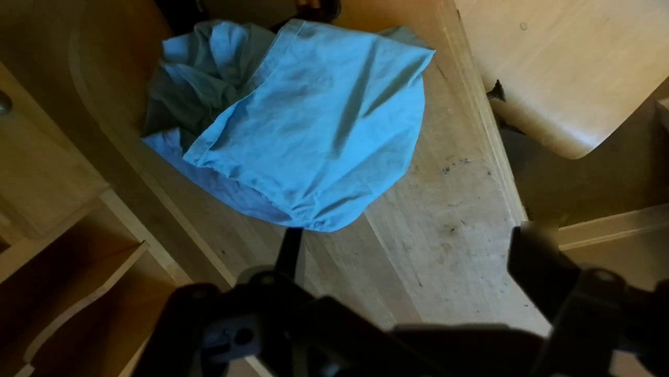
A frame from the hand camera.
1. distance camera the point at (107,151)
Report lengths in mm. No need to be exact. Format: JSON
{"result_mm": 542}
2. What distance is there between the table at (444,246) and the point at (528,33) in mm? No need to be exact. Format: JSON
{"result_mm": 429}
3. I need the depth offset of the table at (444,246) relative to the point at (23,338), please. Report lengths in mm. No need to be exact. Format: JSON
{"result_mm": 160}
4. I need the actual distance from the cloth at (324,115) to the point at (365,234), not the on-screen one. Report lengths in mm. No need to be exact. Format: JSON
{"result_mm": 227}
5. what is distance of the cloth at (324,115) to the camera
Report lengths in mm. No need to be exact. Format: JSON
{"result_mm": 378}
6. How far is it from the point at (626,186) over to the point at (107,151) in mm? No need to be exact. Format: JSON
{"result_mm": 1391}
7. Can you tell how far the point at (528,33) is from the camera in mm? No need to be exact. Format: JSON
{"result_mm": 680}
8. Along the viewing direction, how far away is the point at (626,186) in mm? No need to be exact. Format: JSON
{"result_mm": 1196}
